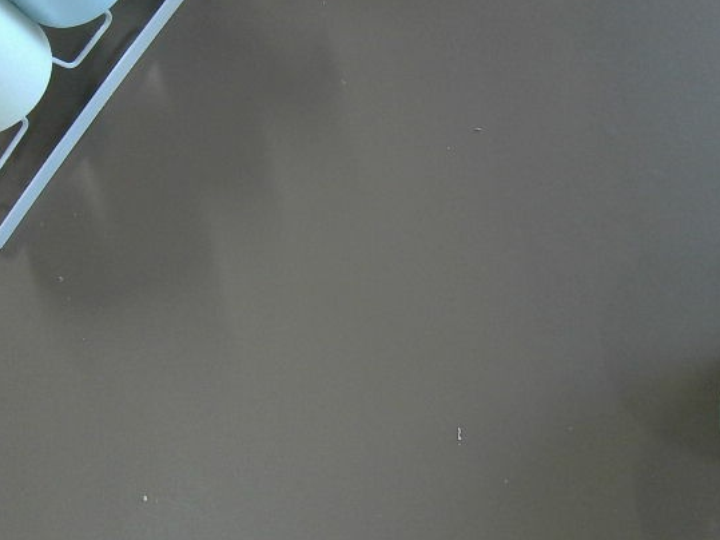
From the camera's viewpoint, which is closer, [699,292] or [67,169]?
[699,292]

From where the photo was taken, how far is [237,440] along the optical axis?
400 millimetres

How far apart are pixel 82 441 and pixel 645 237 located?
0.381m

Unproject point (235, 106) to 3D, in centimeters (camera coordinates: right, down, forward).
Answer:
(-7.9, -10.4, 39.9)

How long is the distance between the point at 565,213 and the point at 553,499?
0.178 metres

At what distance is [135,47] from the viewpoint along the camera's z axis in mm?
402

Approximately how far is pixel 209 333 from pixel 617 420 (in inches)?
10.33

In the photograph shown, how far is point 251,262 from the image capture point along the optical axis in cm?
39.9

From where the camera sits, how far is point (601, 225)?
38.1cm

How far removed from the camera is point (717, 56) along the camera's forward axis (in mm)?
374

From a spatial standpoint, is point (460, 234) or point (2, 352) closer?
point (460, 234)

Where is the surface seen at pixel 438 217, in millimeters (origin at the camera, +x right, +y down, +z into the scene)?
(50, -33, 389)

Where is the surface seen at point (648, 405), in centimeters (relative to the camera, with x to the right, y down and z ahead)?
(17.9, 8.4, 37.9)

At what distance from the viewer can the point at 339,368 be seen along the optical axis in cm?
39.4

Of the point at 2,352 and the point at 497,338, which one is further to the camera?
the point at 2,352

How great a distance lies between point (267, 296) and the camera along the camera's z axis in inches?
15.66

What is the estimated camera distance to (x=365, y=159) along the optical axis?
0.392 m

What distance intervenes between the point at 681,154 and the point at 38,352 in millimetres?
427

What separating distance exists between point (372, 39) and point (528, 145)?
11.9cm

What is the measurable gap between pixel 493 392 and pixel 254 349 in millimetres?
153

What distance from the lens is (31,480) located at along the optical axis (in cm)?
41.2
